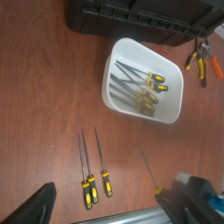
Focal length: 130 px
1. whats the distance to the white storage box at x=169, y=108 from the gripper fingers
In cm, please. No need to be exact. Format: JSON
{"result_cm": 35}
